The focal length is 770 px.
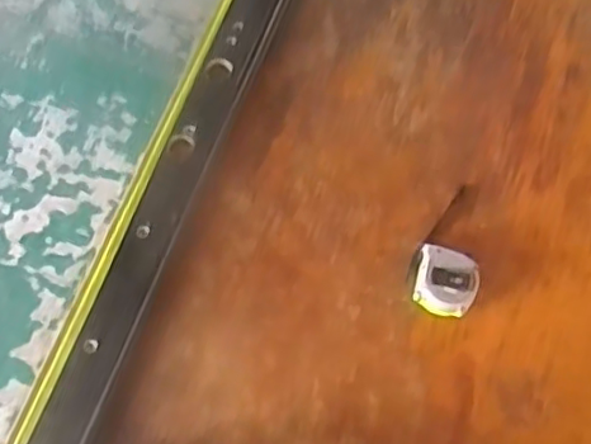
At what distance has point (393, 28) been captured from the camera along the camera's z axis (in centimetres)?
85.3

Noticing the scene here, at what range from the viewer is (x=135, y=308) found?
2.326ft

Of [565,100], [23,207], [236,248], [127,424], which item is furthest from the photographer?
[23,207]

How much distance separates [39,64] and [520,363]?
1345 mm

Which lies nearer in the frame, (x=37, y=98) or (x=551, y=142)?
(x=551, y=142)

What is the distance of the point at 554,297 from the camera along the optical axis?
2.425 ft

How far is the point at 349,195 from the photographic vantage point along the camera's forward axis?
0.77 m

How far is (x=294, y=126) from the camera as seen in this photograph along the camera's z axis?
798 millimetres

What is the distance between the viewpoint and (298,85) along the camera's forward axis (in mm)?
815

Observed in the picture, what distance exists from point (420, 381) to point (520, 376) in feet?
0.31

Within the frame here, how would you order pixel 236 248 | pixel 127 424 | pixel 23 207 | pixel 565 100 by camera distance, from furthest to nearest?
pixel 23 207 > pixel 565 100 > pixel 236 248 > pixel 127 424

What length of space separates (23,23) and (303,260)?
1.28 m

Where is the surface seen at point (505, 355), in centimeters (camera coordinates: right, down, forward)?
(19.3, 12.3, 71.2)

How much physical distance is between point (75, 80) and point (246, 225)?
42.62 inches

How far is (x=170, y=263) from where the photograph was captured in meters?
0.73

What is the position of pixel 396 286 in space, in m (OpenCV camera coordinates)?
(0.096, 0.061, 0.731)

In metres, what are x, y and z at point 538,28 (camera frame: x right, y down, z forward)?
(0.271, -0.216, 0.867)

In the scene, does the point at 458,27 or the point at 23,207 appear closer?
the point at 458,27

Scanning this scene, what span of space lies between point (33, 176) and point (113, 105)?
0.24 m

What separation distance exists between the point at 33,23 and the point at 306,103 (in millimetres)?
1163

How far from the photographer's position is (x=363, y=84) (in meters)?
0.82

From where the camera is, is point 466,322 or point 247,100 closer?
point 466,322

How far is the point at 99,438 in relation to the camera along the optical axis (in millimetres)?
659
